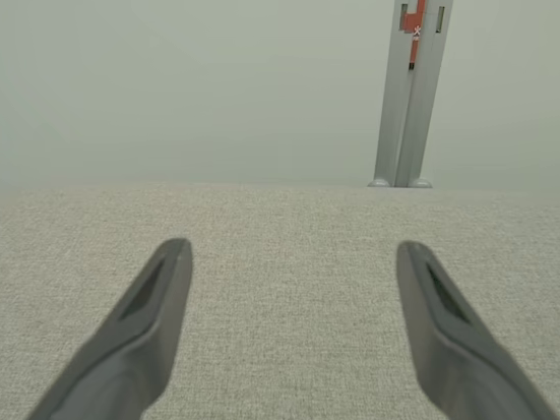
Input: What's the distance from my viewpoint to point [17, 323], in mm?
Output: 295 mm.
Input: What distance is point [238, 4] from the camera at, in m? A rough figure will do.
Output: 0.69 m.
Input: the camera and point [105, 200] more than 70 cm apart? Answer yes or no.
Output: No.
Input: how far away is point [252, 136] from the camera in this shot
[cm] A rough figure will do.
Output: 77 cm.
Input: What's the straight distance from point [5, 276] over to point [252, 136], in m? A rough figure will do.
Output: 0.48 m.
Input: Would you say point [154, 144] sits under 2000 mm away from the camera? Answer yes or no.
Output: Yes.
